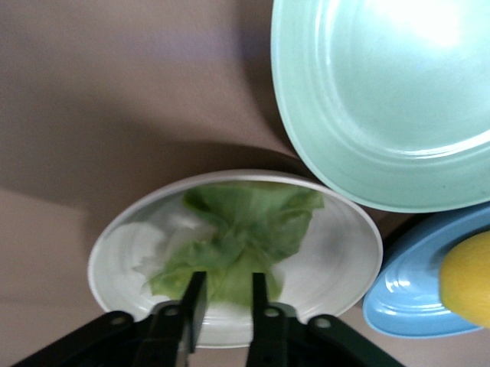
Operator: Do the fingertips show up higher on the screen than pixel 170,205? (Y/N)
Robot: N
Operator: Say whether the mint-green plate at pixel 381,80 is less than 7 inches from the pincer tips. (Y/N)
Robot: Y
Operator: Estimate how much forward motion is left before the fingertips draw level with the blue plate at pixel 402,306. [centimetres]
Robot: 10.9 centimetres
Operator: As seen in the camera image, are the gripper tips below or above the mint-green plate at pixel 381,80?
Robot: below
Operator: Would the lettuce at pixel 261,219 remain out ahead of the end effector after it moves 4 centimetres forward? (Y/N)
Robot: N
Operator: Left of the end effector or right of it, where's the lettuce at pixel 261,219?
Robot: right
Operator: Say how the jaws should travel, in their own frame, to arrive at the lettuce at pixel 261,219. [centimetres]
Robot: 1.9 centimetres right, 4.0 centimetres up, 2.2 centimetres forward
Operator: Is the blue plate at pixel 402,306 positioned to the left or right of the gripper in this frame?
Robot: right
